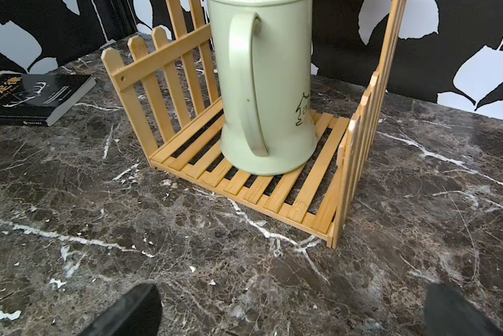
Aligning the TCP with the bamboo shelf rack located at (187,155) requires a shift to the left.
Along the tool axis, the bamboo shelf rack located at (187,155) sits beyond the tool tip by 28.4 cm.
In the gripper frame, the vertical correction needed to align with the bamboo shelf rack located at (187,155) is 11.3 cm down.
